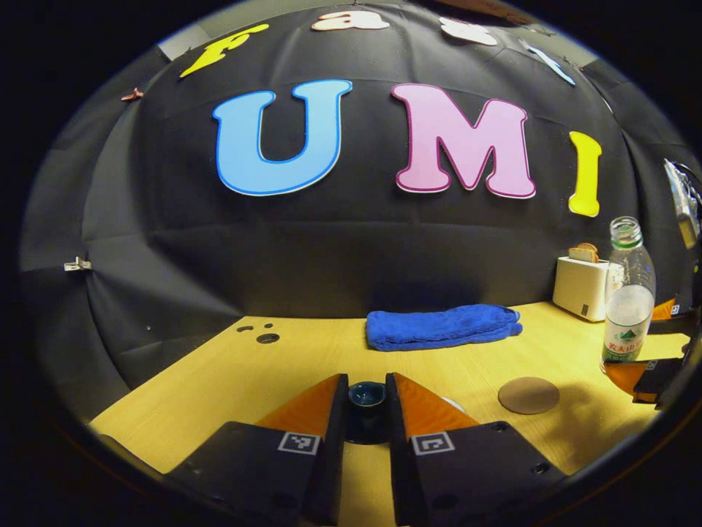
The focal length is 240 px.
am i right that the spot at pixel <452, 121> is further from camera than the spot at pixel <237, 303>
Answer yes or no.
no
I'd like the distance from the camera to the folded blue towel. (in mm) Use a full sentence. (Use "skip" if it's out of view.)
Along the camera's viewing axis, the folded blue towel is 434 mm out.
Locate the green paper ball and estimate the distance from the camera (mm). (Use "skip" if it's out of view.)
skip
